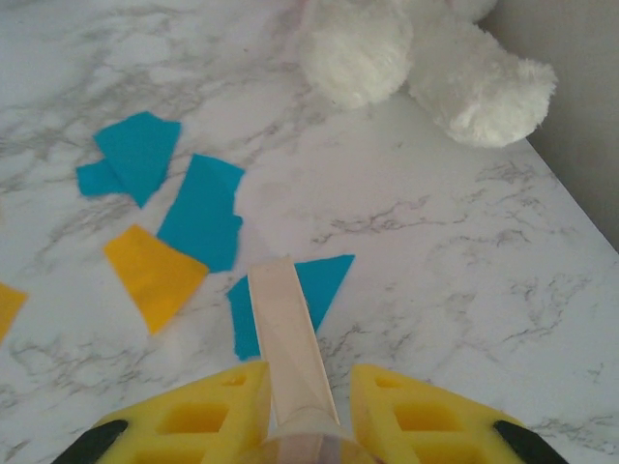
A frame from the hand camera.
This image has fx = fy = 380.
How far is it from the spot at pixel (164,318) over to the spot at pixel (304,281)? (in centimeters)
roughly 9.7 cm

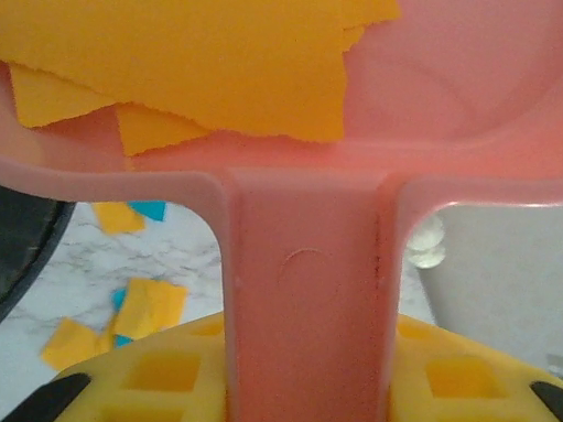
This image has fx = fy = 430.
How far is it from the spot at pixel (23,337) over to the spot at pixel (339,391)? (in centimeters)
roughly 34.9 cm

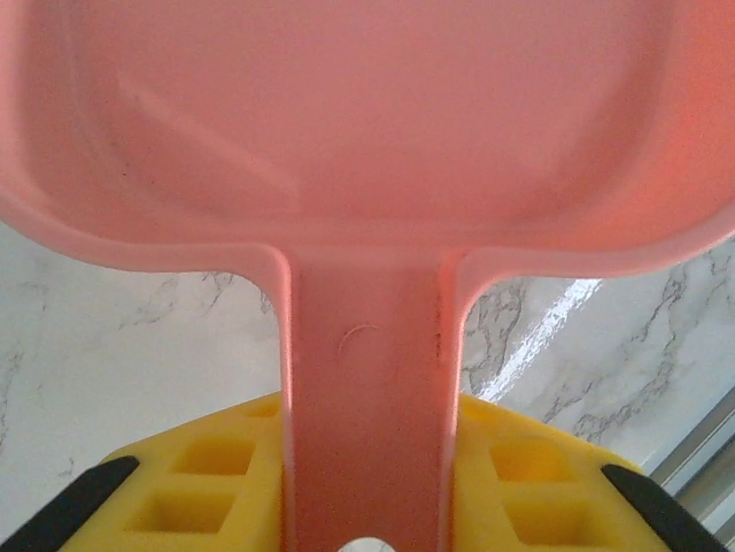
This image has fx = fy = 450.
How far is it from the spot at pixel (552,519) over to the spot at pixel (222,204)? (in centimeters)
roughly 8.1 cm

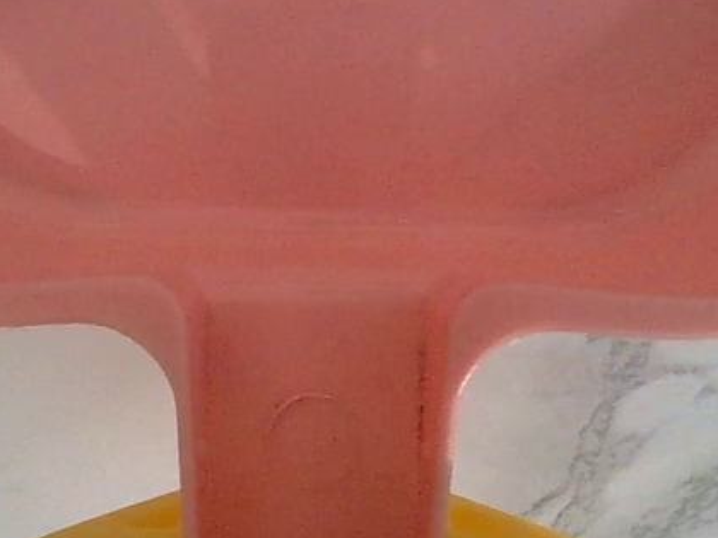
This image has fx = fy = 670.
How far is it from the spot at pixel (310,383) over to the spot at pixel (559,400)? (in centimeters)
roughly 8.2 cm

